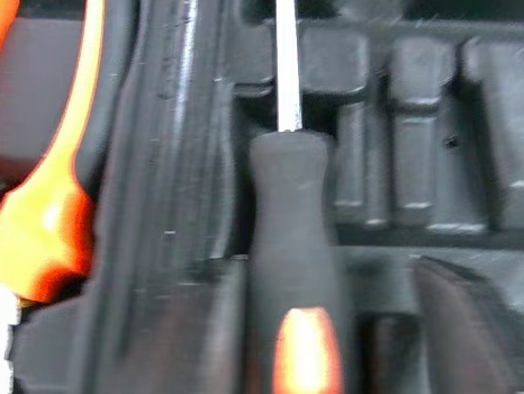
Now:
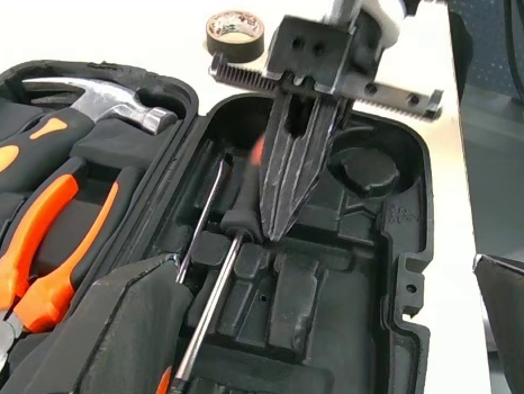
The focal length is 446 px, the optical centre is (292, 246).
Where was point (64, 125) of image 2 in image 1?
out of view
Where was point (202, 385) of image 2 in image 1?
[397, 330]
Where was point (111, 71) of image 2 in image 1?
out of view
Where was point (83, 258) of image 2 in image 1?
[87, 130]
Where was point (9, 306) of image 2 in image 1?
out of view
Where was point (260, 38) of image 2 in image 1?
out of view
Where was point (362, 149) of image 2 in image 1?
out of view
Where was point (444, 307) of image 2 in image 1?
out of view
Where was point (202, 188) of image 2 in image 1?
out of view
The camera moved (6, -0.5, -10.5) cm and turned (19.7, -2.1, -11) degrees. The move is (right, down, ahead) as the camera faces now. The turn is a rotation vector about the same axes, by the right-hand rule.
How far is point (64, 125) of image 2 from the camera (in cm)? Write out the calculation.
Match in image 1: out of view, so can't triangulate
Estimated depth: about 26.1 cm
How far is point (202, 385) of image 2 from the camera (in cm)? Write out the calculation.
Match in image 1: (397, 330)
Lens distortion: small
Without the rotation = (397, 330) rotated by (-19.7, 2.1, 11) degrees = (394, 533)
Parallax in x = 394 - 202 = 192 px
Pixels from centre = 394 - 292 = 102 px
Depth = (focal length * move right - pixels from centre * move ahead) / parallax = (446 * 6 - 102 * (-10.5)) / 192 = (2676 - (-1071)) / 192 = 3747 / 192 = 19.5 cm
